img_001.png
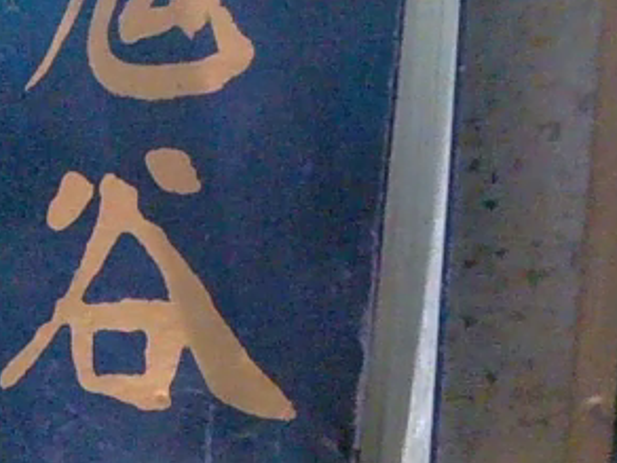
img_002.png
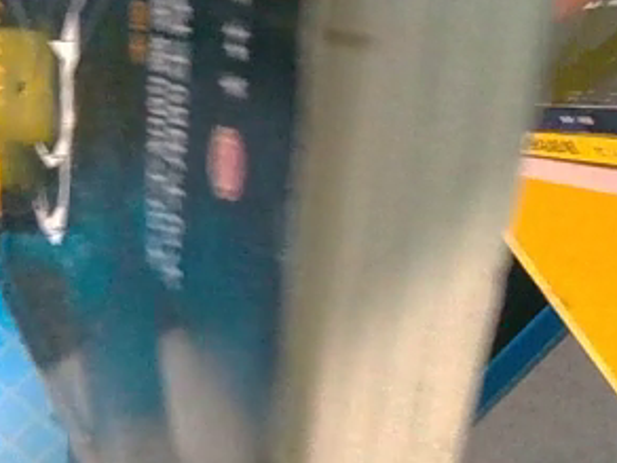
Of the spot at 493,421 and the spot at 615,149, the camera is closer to the spot at 615,149.
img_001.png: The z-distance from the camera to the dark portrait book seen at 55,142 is 10.6 centimetres.
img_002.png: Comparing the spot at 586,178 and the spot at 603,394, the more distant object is the spot at 603,394.
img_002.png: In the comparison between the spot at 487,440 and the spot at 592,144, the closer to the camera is the spot at 592,144.
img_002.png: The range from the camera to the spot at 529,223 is 38.7 centimetres.
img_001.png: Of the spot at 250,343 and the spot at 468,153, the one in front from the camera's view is the spot at 250,343.
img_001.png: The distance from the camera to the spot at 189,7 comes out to 9.6 centimetres.
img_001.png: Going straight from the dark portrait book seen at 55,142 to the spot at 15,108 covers 0.9 centimetres.
